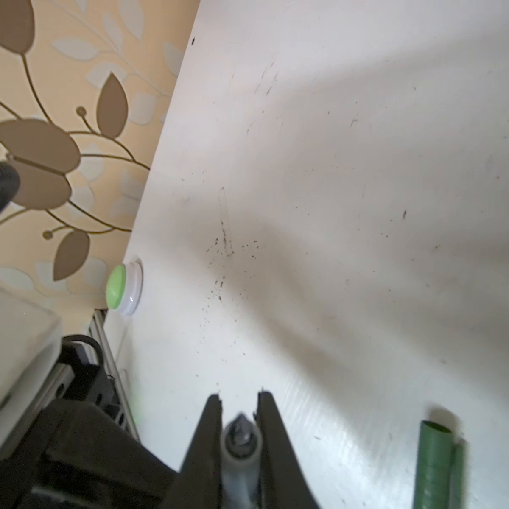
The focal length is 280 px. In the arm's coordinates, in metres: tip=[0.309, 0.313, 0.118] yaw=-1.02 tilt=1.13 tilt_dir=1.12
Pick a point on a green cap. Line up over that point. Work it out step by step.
Green cap: at (434, 458)
Going straight down, the gripper lands at: (235, 409)
Gap right in the image ~ 0.023 m
Gap up in the image ~ -0.024 m
Image right, in the arm's axes = (cos(yaw), sin(yaw)) = (cos(-1.02), sin(-1.02)) = (0.523, -0.852)
Image up, in the arm's axes = (-sin(yaw), cos(yaw)) = (0.852, 0.523)
Move = gap right * image right + gap up * image up = 0.023 * (0.523, -0.852) + (-0.024) * (0.852, 0.523) = (-0.008, -0.032) m
New position = tip + move = (0.309, 0.313) + (-0.008, -0.032) = (0.301, 0.281) m
Distance to move = sqrt((-0.008)**2 + (-0.032)**2) = 0.033 m
Already lined up (within 0.02 m)? 0.033 >= 0.02, so no
